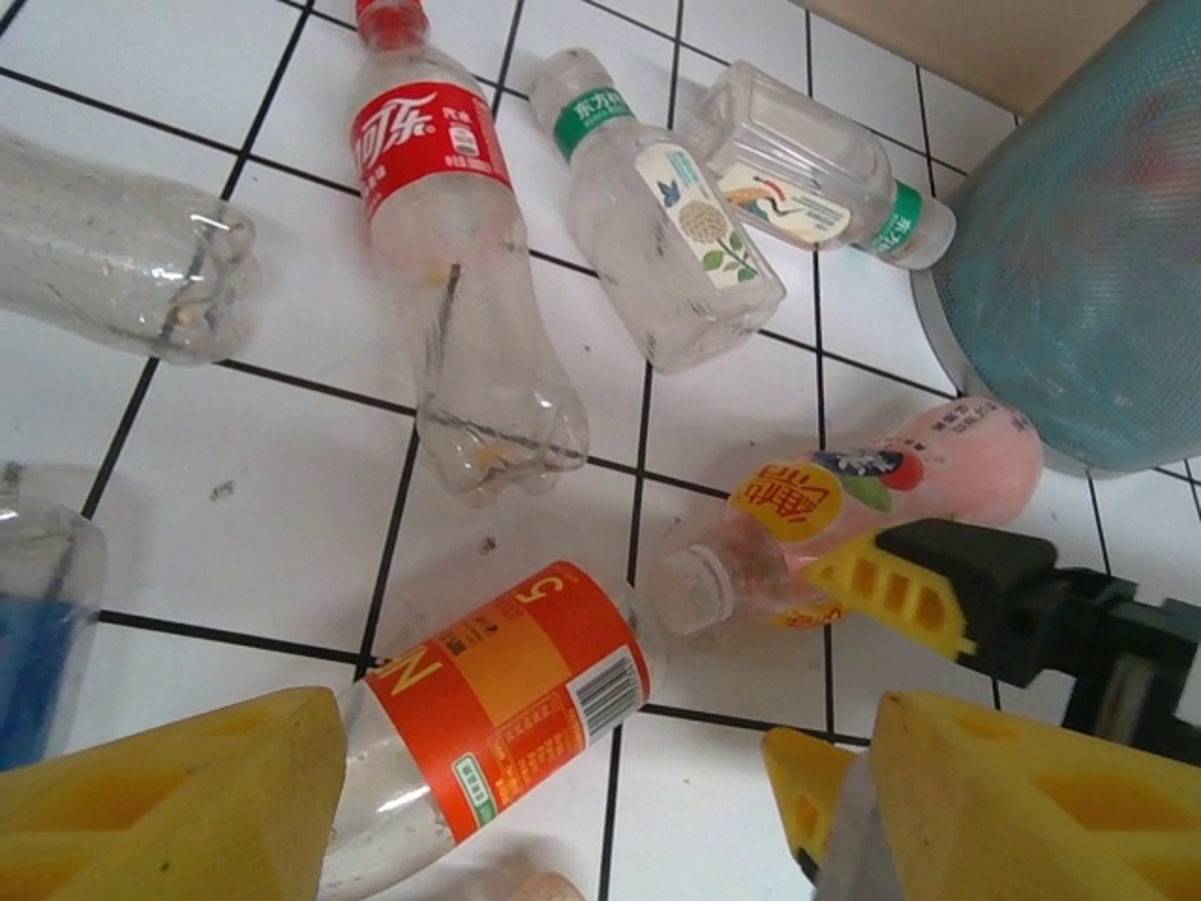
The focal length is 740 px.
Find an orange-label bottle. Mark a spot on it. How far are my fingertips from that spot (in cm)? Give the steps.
Where the fingertips would meet: pixel (608, 725), depth ≈ 9.4 cm
Orange-label bottle: pixel (492, 717), depth ≈ 21.4 cm
Ahead = object depth - fingertip depth = 21.4 - 9.4 = 12.0 cm
Right of the fingertips ≈ -3.2 cm
Down from the fingertips ≈ 4.2 cm
Straight-line distance = √(ahead² + right² + down²) = √(12.0² + (-3.2)² + 4.2²) = 13.1 cm
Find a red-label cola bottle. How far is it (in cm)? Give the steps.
Position in the image: (441, 244)
Opposite edges: (374, 269), (523, 222)
Size in pixels = √((523 - 374)² + (269 - 222)²) = 156 px
True size ≈ 6.3 cm
Distance = focal length · true size / size in pixels = 740 · 6.3 / 156 = 29.9 cm
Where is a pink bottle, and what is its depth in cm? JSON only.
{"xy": [854, 492], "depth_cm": 29.3}
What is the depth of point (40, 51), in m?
0.304
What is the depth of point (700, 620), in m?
0.275
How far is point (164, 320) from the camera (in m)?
0.249
